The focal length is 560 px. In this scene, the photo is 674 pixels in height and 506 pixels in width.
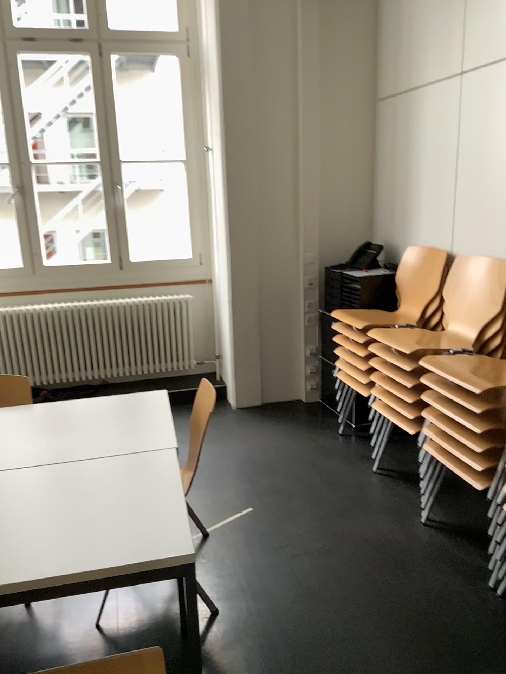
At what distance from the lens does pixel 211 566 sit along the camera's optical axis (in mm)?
2438

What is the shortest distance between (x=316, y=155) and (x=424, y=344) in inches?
70.7

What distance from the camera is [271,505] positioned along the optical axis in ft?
9.53

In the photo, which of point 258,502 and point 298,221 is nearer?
point 258,502

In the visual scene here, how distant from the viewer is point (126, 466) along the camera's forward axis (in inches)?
72.7

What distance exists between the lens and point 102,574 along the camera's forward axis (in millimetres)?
1382

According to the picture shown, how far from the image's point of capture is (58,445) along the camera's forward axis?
2018 millimetres

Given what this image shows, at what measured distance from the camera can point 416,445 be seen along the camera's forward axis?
11.1ft

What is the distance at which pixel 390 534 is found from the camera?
2.63 m

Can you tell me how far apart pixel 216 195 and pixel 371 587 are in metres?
2.88

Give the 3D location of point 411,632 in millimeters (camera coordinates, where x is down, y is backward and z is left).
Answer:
(1113, -2062, -586)

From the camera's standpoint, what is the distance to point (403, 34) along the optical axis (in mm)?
3529

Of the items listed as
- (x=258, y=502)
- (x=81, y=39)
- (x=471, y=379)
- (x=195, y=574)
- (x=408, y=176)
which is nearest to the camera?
(x=471, y=379)

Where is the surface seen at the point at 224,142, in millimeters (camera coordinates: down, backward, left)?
(-1281, -3828, 191)

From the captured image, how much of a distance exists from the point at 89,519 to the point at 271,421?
8.26 ft

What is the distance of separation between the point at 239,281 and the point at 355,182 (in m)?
1.11

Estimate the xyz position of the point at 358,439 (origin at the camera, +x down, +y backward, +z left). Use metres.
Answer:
(0.72, -3.67, -0.70)

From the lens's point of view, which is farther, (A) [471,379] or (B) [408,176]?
(B) [408,176]

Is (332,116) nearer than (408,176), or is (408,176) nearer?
(408,176)

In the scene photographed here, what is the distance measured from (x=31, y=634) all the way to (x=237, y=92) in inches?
128

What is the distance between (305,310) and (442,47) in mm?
1898

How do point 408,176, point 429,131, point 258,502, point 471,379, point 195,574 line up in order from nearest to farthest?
point 471,379
point 195,574
point 258,502
point 429,131
point 408,176

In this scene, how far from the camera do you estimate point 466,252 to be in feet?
10.0
